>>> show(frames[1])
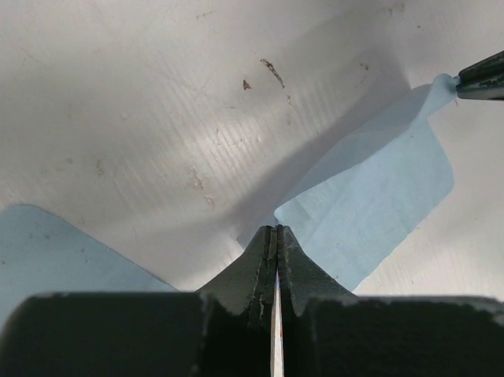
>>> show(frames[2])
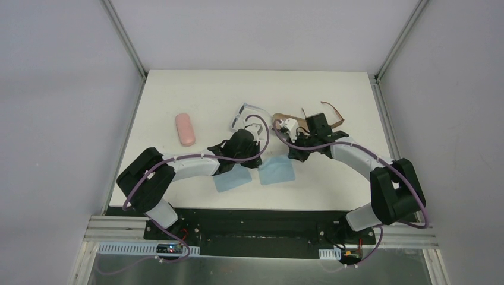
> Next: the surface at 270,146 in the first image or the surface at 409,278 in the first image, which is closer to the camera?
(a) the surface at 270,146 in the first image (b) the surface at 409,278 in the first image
a
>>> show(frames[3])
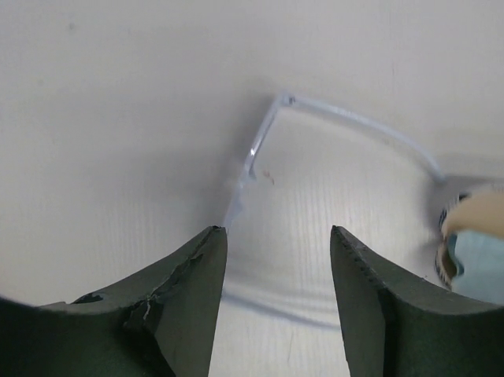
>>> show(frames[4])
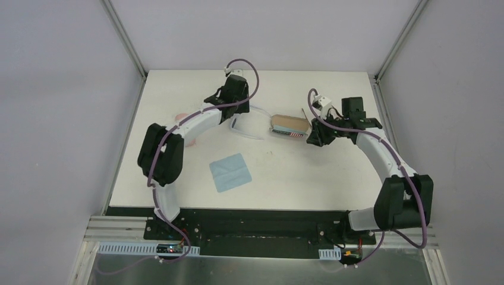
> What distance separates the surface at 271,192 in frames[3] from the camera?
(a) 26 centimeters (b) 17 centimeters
a
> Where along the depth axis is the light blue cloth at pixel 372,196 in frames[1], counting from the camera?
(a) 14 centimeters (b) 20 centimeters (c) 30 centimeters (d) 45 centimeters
b
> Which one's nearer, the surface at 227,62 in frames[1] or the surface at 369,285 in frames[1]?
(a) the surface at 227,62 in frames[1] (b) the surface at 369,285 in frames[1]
a
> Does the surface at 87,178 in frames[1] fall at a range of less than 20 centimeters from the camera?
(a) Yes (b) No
a
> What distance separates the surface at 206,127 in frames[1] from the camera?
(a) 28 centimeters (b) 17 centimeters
b
